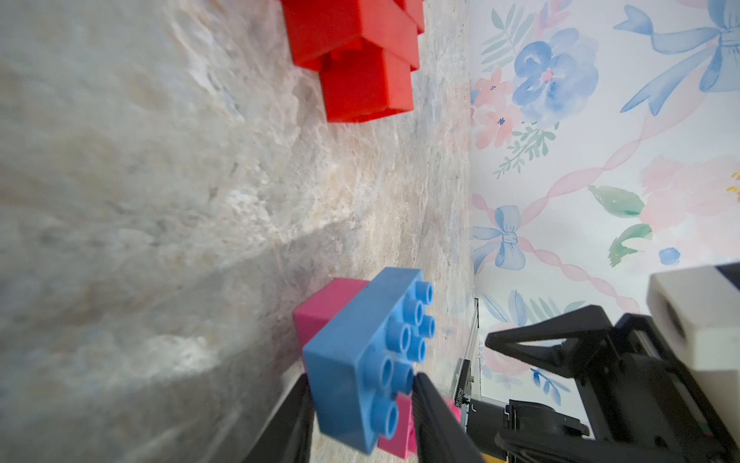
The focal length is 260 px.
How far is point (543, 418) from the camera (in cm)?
33.8
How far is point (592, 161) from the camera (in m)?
0.48
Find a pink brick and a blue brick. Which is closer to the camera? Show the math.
Pink brick: pixel (327, 306), depth: about 9.8 cm
Blue brick: pixel (361, 353), depth: about 7.2 cm
Comparison: 7.2 < 9.8
Closer: blue brick
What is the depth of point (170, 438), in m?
0.06
